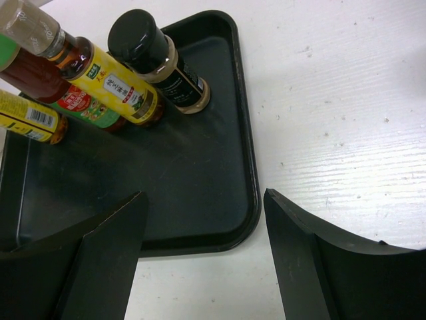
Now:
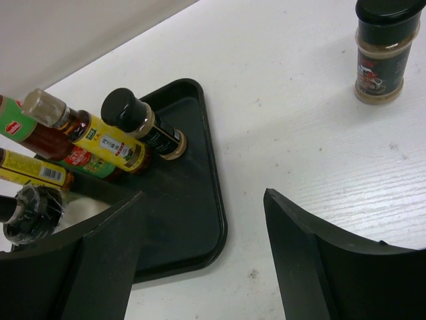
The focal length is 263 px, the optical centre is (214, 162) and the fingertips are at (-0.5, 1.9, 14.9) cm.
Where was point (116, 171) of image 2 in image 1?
[121, 121]
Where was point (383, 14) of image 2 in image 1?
out of view
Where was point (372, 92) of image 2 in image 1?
out of view
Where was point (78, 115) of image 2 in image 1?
[76, 43]
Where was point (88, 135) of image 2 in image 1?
[89, 73]
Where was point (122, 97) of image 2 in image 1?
[139, 24]
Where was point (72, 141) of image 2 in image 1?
[67, 78]
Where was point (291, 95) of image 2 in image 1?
[354, 45]
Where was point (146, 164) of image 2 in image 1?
[158, 116]
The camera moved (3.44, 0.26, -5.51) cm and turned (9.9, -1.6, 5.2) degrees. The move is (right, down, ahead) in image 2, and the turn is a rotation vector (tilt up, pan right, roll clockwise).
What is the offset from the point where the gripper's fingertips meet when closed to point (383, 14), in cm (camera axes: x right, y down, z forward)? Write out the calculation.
In image 1: out of view, so can't triangulate
Depth ≈ 16.7 cm
Right of the camera ≈ 10.9 cm
Down from the camera ≈ -9.5 cm
Offset = (right, down, depth) - fingertips = (10.9, -9.5, 16.7) - (-0.5, 1.9, 14.9) = (11.4, -11.4, 1.8) cm
Would the fingertips close on that exact spot? no
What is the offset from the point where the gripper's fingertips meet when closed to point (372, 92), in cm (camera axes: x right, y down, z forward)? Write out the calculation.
In image 1: out of view, so can't triangulate
Depth ≈ 23.8 cm
Right of the camera ≈ 14.5 cm
Down from the camera ≈ -6.4 cm
Offset = (right, down, depth) - fingertips = (14.5, -6.4, 23.8) - (-0.5, 1.9, 14.9) = (15.0, -8.3, 8.9) cm
Would the fingertips close on that exact spot? no
